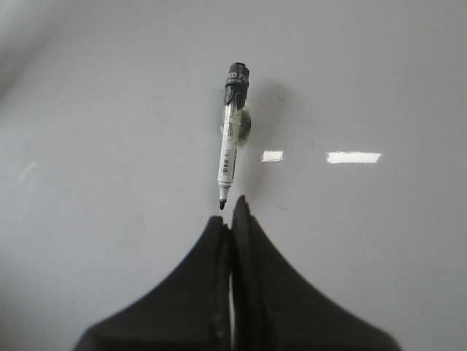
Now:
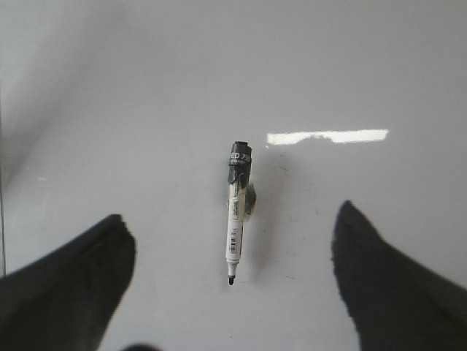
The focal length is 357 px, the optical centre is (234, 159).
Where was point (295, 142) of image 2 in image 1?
[292, 74]
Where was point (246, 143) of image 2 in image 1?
[243, 64]
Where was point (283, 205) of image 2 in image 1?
[278, 135]
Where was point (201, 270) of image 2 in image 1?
[192, 198]
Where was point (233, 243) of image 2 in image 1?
[225, 164]
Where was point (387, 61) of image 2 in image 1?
out of view
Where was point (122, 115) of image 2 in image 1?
[119, 40]
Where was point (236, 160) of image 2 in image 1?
[233, 79]
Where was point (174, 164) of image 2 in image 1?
[169, 91]
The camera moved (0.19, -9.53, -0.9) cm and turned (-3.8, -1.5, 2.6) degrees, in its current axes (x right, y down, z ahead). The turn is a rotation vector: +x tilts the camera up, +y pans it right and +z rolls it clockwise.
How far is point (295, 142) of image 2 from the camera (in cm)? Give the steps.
Match in image 1: (292, 74)
Lens distortion: small
Without the rotation = (292, 74) rotated by (3.8, 1.5, -2.6) degrees = (298, 45)
Disparity in y = 45 - 142 = -97 px
Pixels from centre = 45 - 159 = -114 px
Depth = (focal length * move down - pixels from centre * move ahead) / disparity = (357 * (-9.53) - (-114) * (-0.9)) / (-97) = (-3402.21 - 102.6) / (-97) = -3504.81 / (-97) = 36.1 cm
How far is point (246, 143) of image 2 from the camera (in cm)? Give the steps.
Match in image 1: (243, 64)
Lens distortion: small
Without the rotation = (243, 64) rotated by (3.8, 1.5, -2.6) degrees = (248, 38)
Disparity in y = 38 - 143 = -105 px
Pixels from centre = 38 - 159 = -121 px
Depth = (focal length * move down - pixels from centre * move ahead) / disparity = (357 * (-9.53) - (-121) * (-0.9)) / (-105) = (-3402.21 - 108.9) / (-105) = -3511.11 / (-105) = 33.4 cm
